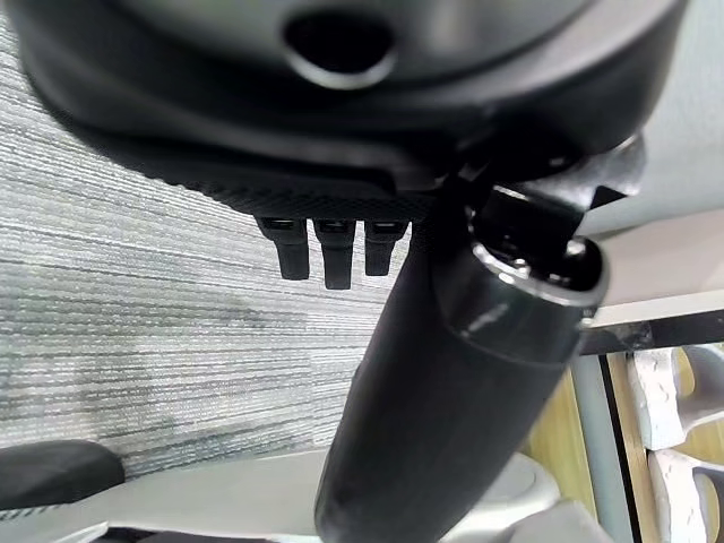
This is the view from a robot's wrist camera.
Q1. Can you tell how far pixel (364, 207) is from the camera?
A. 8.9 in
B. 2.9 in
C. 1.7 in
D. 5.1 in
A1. B

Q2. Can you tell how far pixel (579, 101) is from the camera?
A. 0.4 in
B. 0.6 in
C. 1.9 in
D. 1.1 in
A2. C

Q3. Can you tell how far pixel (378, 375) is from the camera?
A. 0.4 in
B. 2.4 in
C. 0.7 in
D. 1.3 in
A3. B

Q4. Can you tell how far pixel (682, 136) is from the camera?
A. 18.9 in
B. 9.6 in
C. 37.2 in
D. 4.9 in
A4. A

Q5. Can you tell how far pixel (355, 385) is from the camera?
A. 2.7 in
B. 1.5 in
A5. A

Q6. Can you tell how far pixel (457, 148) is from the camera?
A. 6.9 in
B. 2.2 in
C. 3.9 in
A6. B

